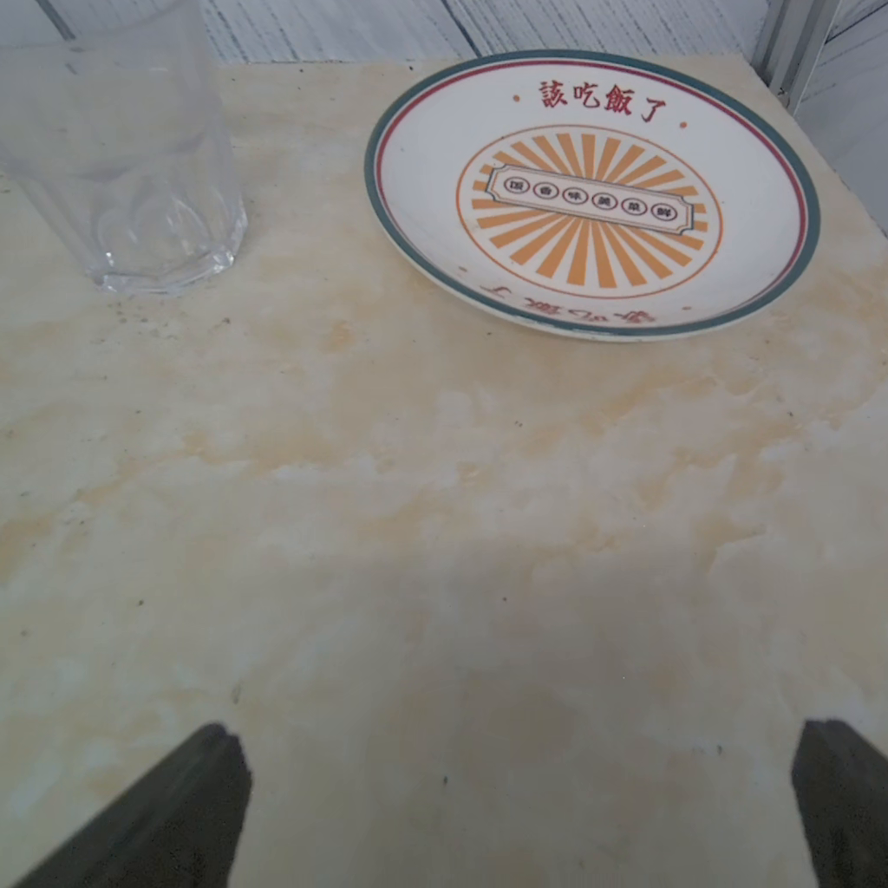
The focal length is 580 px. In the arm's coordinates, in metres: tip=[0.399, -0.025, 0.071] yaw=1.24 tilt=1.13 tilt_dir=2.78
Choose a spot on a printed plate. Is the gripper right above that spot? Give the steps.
Printed plate: pixel (593, 190)
Going straight down, the gripper lands at: (512, 772)
Error right in the image ≈ 0.032 m
Error up in the image ≈ 0.214 m
Image right, in the arm's axes = (cos(yaw), sin(yaw)) = (cos(1.24), sin(1.24)) = (0.325, 0.946)
Image up, in the arm's axes = (-sin(yaw), cos(yaw)) = (-0.946, 0.325)
Move = error right · image right + error up · image up = 0.032 · (0.325, 0.946) + 0.214 · (-0.946, 0.325) = (-0.192, 0.100) m
Goal = tip + move = (0.399, -0.025) + (-0.192, 0.100) = (0.207, 0.075) m
Distance to move = √((-0.192)² + 0.100²) = 0.216 m
Lined up (within 0.02 m)? 0.216 ≥ 0.02, so no
